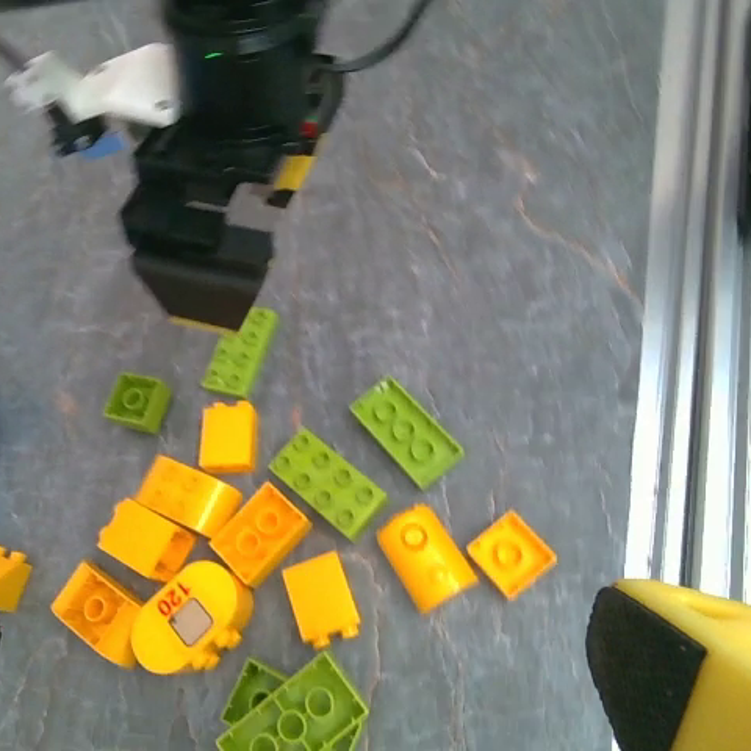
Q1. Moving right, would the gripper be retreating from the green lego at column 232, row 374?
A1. yes

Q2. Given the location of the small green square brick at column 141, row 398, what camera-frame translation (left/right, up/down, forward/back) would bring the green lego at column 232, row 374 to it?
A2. 5.8 cm to the left, 1.5 cm down, 0.5 cm back

